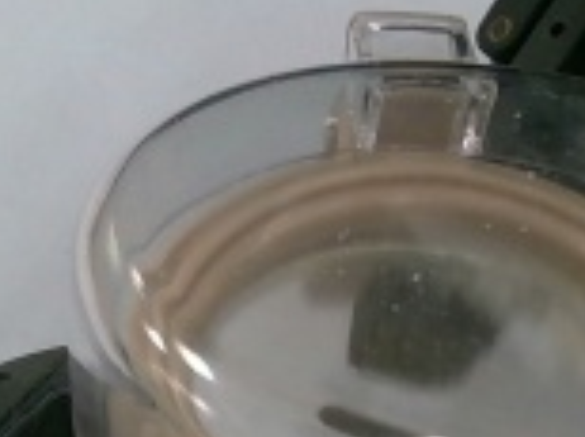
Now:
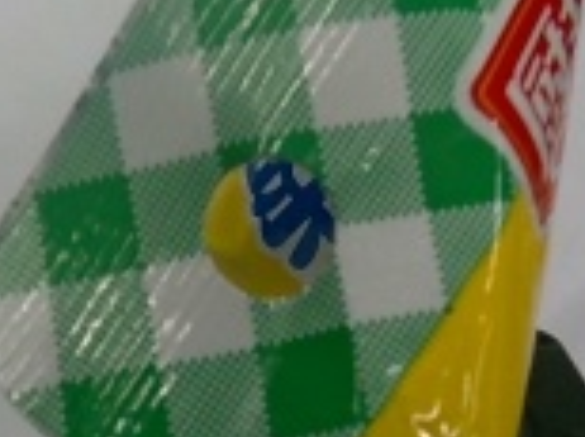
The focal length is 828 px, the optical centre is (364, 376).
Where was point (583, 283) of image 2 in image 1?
out of view
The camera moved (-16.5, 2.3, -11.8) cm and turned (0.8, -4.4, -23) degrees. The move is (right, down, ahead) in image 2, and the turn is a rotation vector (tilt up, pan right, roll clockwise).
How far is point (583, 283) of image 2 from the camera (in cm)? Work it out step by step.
Match in image 1: out of view, so can't triangulate
Estimated depth: about 29.7 cm
